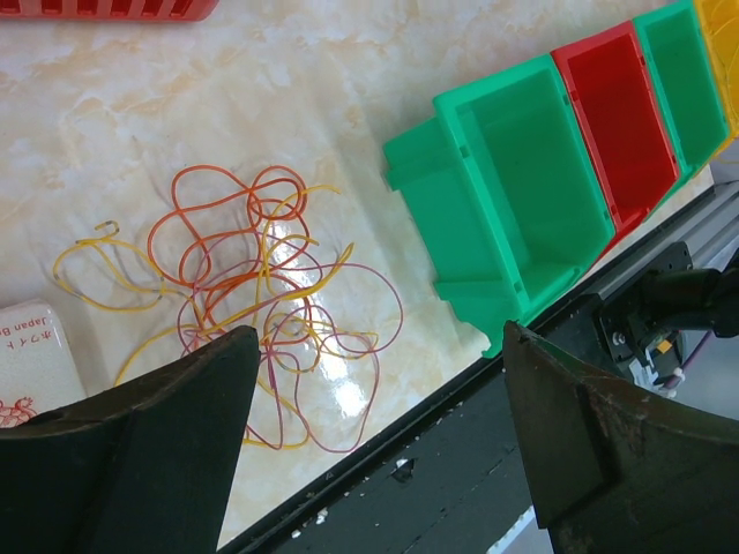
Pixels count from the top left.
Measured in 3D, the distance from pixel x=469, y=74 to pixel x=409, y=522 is 35.3 cm.
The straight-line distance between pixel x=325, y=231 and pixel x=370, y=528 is 20.1 cm.
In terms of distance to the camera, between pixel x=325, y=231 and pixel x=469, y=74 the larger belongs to pixel x=469, y=74.
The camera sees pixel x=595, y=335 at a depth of 44.5 cm.
